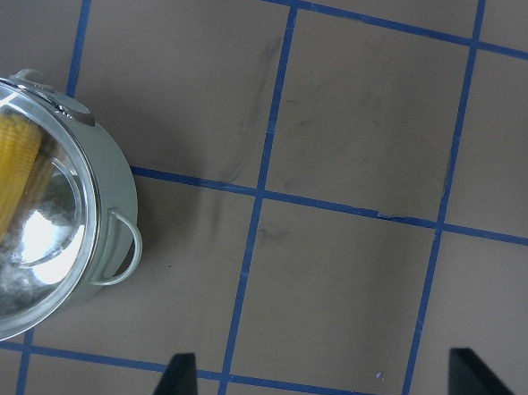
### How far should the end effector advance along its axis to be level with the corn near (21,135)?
Approx. 10.1 inches.

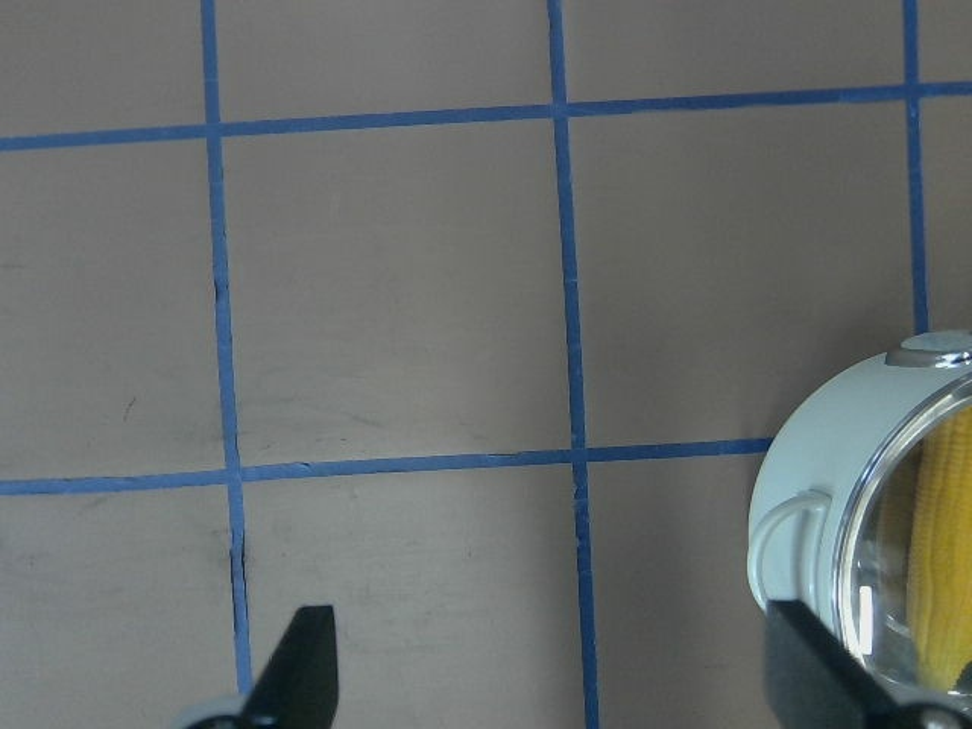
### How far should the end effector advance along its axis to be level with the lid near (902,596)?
Approx. 10.4 inches.

